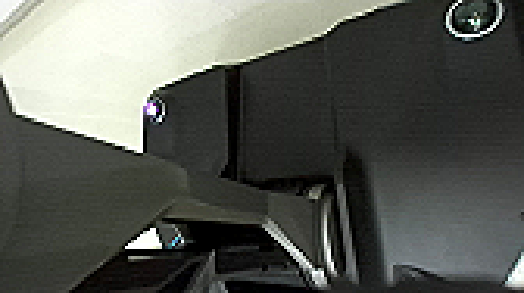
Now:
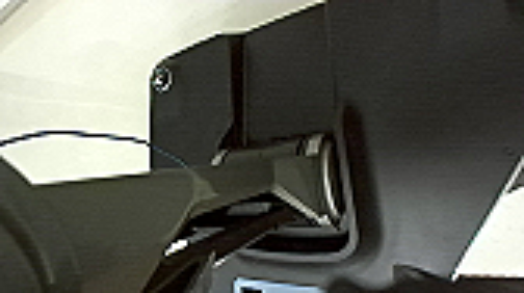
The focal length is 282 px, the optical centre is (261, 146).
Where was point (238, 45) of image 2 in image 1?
[235, 77]
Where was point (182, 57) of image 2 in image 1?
[176, 88]
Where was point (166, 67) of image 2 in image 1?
[160, 98]
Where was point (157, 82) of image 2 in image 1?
[150, 113]
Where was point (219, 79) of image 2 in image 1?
[215, 113]
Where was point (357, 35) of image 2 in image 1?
[357, 74]
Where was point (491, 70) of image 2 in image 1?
[500, 116]
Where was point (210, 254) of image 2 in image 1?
on the gripper
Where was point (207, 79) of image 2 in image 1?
[202, 112]
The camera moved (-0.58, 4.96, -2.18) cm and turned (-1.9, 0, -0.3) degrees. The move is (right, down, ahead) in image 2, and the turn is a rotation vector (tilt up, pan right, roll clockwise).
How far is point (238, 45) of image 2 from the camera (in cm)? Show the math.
Same point in image 1: (235, 77)
Lens distortion: small
Corrected for the turn = (235, 77) rotated by (1.9, 0, 0.3) degrees = (235, 67)
Parallax in y = 67 - 45 = 22 px
Pixels from centre = 67 - 146 = -79 px
Depth = (focal length × move down - pixels from centre × move ahead) / parallax = (282 × 4.96 - (-79) × (-2.18)) / 22 = (1398.72 - 172.22) / 22 = 1226.5 / 22 = 55.8 cm
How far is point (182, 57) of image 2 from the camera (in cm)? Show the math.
Same point in image 1: (176, 88)
Lens distortion: small
Corrected for the turn = (176, 88) rotated by (1.9, 0, 0.3) degrees = (176, 78)
Parallax in y = 78 - 57 = 21 px
Pixels from centre = 78 - 146 = -68 px
Depth = (focal length × move down - pixels from centre × move ahead) / parallax = (282 × 4.96 - (-68) × (-2.18)) / 21 = (1398.72 - 148.24) / 21 = 1250.48 / 21 = 59.5 cm
